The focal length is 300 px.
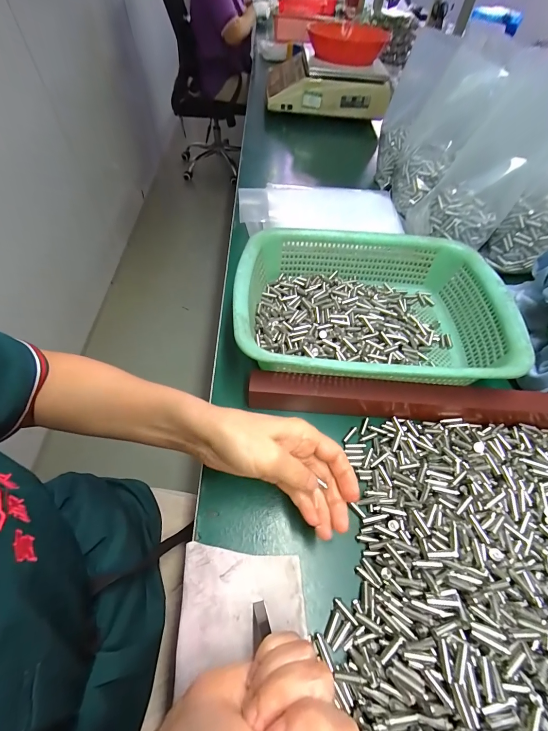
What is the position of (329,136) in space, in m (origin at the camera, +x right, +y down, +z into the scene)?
(0.159, -0.656, 0.868)

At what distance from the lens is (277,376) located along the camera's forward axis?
0.31 metres

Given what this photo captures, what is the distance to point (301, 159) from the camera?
0.90 m

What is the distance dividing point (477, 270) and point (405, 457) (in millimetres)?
252

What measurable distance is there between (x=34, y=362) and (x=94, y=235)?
3.976 ft

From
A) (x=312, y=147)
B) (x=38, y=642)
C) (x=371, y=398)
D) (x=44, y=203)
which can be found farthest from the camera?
(x=44, y=203)

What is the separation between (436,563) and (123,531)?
330 mm

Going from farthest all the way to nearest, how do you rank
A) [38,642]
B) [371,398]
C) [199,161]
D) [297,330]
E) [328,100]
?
[199,161]
[328,100]
[297,330]
[371,398]
[38,642]

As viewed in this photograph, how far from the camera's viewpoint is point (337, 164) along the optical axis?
935 millimetres

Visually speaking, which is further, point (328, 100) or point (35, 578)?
point (328, 100)

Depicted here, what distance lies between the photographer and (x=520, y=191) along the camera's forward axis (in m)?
0.43

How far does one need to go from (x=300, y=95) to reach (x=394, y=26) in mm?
575

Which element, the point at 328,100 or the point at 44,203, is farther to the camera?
the point at 44,203

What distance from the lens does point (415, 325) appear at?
1.258 feet

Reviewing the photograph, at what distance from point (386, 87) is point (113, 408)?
0.99 metres

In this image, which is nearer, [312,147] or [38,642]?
[38,642]

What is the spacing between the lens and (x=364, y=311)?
1.171 ft

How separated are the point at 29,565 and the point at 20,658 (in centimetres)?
4.1

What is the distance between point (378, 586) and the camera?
0.781ft

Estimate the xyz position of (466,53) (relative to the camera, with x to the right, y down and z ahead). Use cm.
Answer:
(28.3, -45.9, 44.6)

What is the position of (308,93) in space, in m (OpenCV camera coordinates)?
(0.085, -0.678, 0.755)

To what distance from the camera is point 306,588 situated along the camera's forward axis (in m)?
0.24

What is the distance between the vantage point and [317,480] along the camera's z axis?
24.5 centimetres
